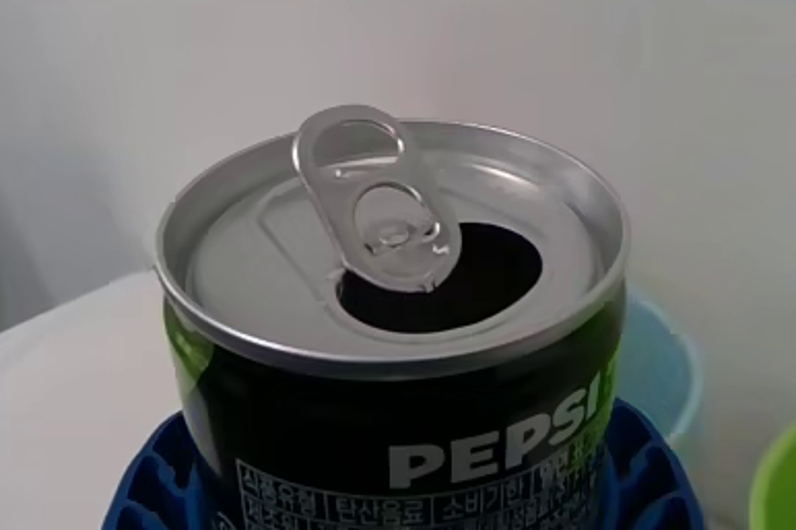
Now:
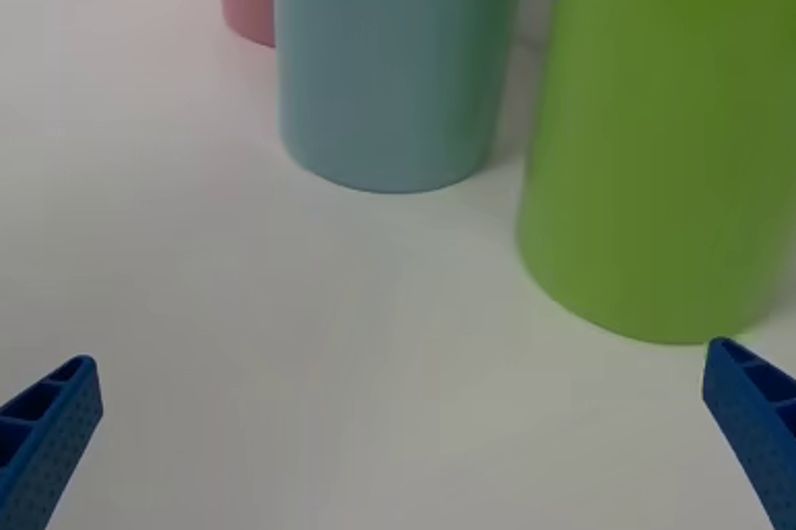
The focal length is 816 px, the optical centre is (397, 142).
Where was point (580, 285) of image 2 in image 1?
out of view
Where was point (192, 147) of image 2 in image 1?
out of view
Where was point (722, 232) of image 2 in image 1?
out of view
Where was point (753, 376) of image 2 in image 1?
on the gripper
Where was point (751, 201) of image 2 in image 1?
out of view
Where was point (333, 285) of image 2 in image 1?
out of view
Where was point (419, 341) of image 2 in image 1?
out of view
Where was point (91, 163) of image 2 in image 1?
out of view
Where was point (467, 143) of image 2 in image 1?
out of view
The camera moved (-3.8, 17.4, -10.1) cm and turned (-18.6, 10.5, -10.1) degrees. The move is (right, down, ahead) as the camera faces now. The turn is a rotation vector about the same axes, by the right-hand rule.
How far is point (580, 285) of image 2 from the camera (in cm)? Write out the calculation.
Match in image 1: out of view, so can't triangulate
Depth by eye ≈ 42.3 cm
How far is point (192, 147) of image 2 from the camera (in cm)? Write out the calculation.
Match in image 1: out of view, so can't triangulate
Depth by eye ≈ 53.6 cm
